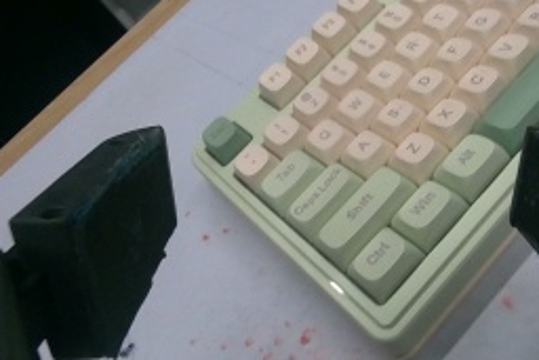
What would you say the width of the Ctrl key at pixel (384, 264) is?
0.9 inches.
